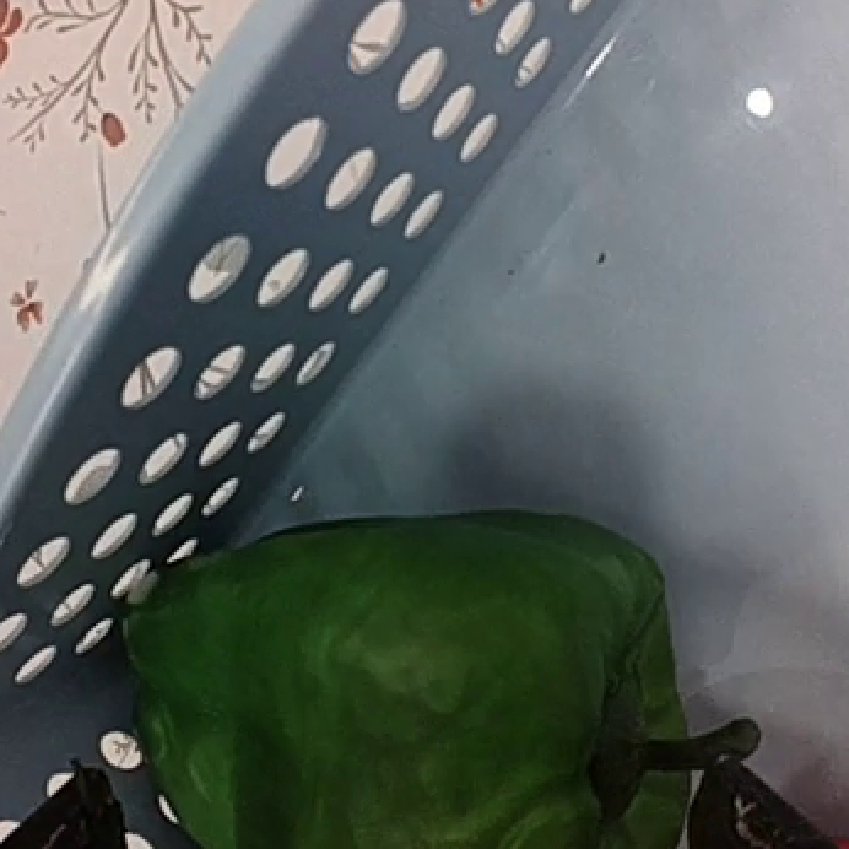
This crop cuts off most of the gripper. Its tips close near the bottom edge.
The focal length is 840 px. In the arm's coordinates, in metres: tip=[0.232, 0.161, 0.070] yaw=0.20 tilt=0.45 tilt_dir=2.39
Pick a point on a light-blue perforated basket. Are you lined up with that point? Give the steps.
Light-blue perforated basket: at (676, 172)
Going straight down, the gripper lands at: (404, 809)
Error right in the picture ≈ 0.034 m
Error up in the picture ≈ 0.084 m
Picture right, in the arm's axes = (cos(yaw), sin(yaw)) = (cos(0.20), sin(0.20)) = (0.980, 0.199)
Picture up, in the arm's axes = (-sin(yaw), cos(yaw)) = (-0.199, 0.980)
Move = error right × picture right + error up × picture up = 0.034 × (0.980, 0.199) + 0.084 × (-0.199, 0.980) = (0.017, 0.089) m
New position = tip + move = (0.232, 0.161) + (0.017, 0.089) = (0.249, 0.250) m
Length of the move = √(0.017² + 0.089²) = 0.091 m
Lined up (within 0.02 m)? 0.091 ≥ 0.02, so no
